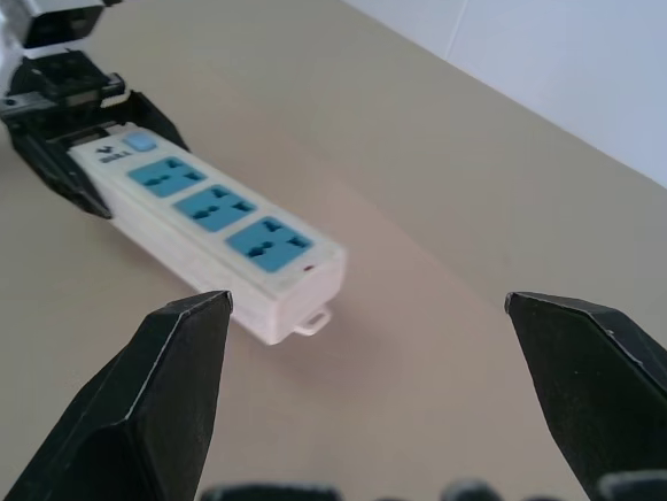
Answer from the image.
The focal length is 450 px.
Q1. Looking at this photo, what's the depth of the point at column 156, row 177 in inches? Leave out the unit.
A1. 10.5

Q2. Looking at this photo, what's the depth of the point at column 53, row 180 in inches? Leave out the unit.
A2. 10.4

Q3. Looking at this photo, what's the depth of the point at column 452, row 300 in inches? Leave out the unit.
A3. 14.1

Q4. Looking at this photo, what's the depth of the point at column 155, row 426 in inches? Leave out the unit.
A4. 2.4

Q5. Looking at this photo, what's the depth of the point at column 69, row 105 in inches? Leave out the unit.
A5. 10.6

Q6. Looking at this photo, what's the depth of the point at column 86, row 20 in inches? Leave out the unit.
A6. 10.4

Q7. Between the point at column 156, row 177 and the point at column 155, row 426, what's the distance in inches? Leave out the unit.
A7. 9.1

Q8. I want to know how far the point at column 549, row 384 is from the camera. Measure in inches. Leave out the unit.
A8. 3.4

